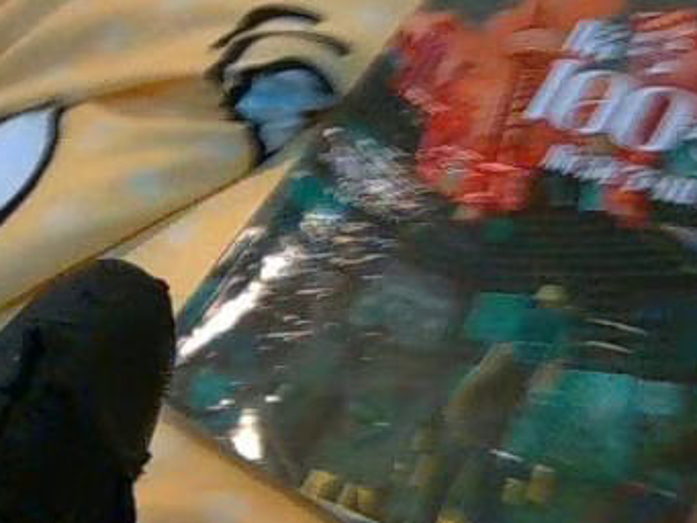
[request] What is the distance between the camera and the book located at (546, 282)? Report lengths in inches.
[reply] It's roughly 8.1 inches from the lens.
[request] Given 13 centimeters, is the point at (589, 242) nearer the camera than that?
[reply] no
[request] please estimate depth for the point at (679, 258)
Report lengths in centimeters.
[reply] 19.9 centimeters or so.
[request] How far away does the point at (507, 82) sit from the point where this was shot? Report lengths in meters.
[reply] I'd estimate 0.248 meters.
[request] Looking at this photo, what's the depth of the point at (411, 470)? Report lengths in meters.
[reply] 0.190 meters from the camera.
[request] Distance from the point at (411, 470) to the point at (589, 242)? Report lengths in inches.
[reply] approx 2.9 inches
